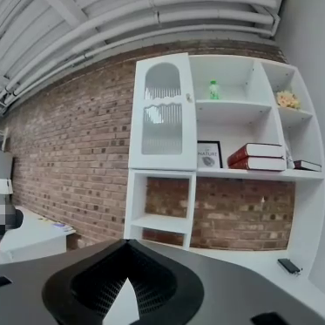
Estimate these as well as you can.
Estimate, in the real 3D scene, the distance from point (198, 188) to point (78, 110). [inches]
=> 51.0 inches
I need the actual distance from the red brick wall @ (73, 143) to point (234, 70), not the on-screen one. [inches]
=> 54.4 inches
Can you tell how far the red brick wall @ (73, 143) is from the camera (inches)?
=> 41.4 inches
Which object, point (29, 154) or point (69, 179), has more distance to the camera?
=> Point (29, 154)
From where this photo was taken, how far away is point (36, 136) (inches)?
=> 47.0 inches
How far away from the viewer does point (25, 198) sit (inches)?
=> 42.1 inches
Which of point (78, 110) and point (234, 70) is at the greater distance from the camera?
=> Point (78, 110)
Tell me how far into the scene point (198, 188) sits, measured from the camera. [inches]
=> 32.5 inches
